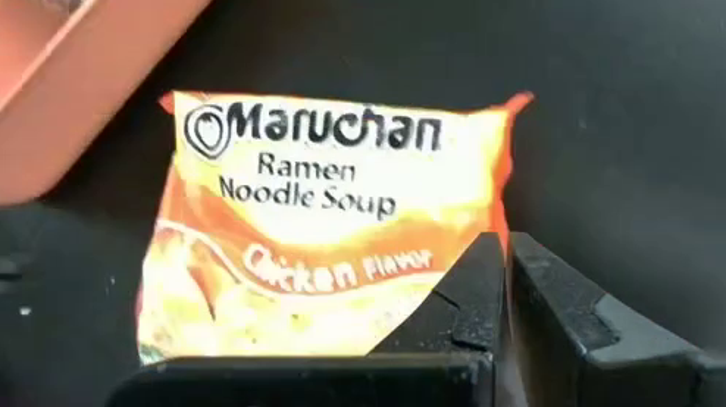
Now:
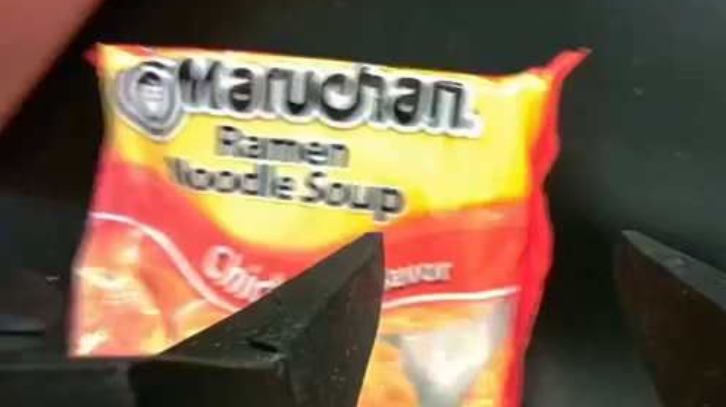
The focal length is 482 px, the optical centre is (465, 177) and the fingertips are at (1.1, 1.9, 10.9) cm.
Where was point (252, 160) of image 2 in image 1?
[284, 178]
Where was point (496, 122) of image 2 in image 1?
[465, 147]
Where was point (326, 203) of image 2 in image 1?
[339, 209]
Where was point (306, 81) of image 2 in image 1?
[325, 118]
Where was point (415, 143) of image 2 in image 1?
[405, 163]
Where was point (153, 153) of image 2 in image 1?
[209, 174]
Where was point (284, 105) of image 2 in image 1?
[308, 136]
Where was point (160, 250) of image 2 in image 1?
[209, 249]
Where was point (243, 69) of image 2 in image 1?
[278, 110]
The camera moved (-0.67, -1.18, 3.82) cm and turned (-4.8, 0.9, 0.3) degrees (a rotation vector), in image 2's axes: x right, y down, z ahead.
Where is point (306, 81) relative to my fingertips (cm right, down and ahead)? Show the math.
Same point in image 1: (325, 118)
Lens distortion: small
Without the rotation = (325, 118) rotated by (4.8, -0.9, -0.3) degrees = (314, 77)
Disparity in x = 314 − 306 = 8 px, too small to triangulate
Depth by eye ≈ 11.8 cm
Right of the camera = (x − centre x) × depth ÷ focal length = (306 − 465) × 11.8 ÷ 482 = -3.9 cm
Down from the camera = (y − centre y) × depth ÷ focal length = (81 − 177) × 11.8 ÷ 482 = -2.4 cm
Offset = (right, down, depth) − fingertips = (-3.9, -2.4, 11.8) − (1.1, 1.9, 10.9) = (-5.0, -4.3, 0.9) cm
If I closed now, would that point be between the fingertips? no
